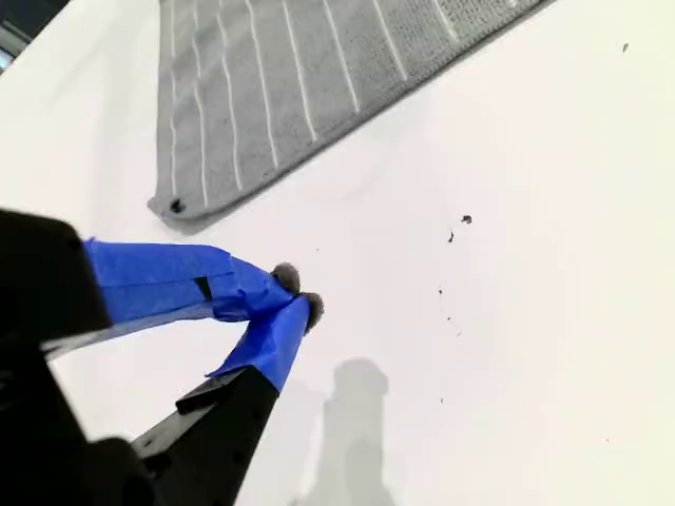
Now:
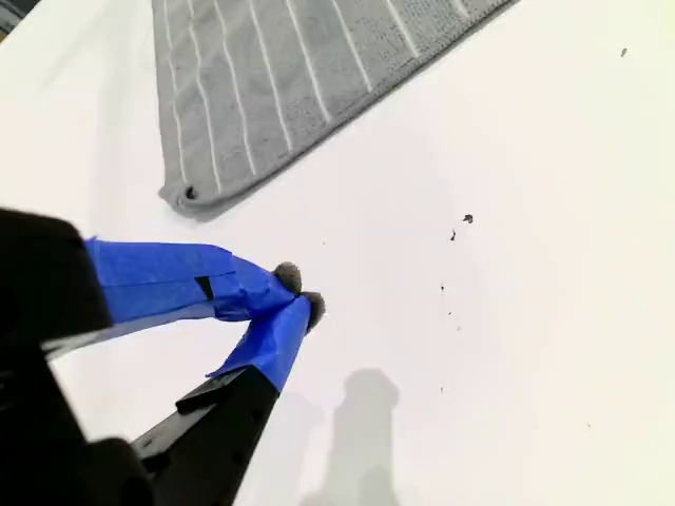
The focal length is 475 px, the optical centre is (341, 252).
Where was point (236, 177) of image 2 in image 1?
[222, 193]
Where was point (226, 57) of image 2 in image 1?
[223, 70]
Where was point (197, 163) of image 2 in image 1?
[187, 175]
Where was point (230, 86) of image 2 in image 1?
[225, 100]
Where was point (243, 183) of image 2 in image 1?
[228, 199]
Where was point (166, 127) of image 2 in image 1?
[161, 136]
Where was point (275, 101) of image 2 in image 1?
[266, 117]
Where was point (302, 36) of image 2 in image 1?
[297, 53]
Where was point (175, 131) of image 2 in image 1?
[170, 141]
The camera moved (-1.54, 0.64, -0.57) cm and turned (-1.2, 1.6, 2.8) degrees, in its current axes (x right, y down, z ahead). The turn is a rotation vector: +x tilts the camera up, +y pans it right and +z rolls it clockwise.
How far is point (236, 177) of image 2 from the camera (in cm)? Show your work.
Match in image 1: (222, 193)
Lens distortion: small
Without the rotation = (222, 193) rotated by (1.2, -1.6, -2.8) degrees = (204, 189)
Parallax in x = 204 - 236 = -32 px
Pixels from centre = 204 - 341 = -137 px
Depth = (focal length * move right - pixels from centre * move ahead) / parallax = (475 * (-1.54) - (-137) * (-0.57)) / (-32) = (-731.5 - 78.09) / (-32) = -809.59 / (-32) = 25.3 cm
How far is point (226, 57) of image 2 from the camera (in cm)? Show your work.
Match in image 1: (223, 70)
Lens distortion: small
Without the rotation = (223, 70) rotated by (1.2, -1.6, -2.8) degrees = (199, 63)
Parallax in x = 199 - 226 = -27 px
Pixels from centre = 199 - 341 = -142 px
Depth = (focal length * move right - pixels from centre * move ahead) / parallax = (475 * (-1.54) - (-142) * (-0.57)) / (-27) = (-731.5 - 80.94) / (-27) = -812.44 / (-27) = 30.1 cm
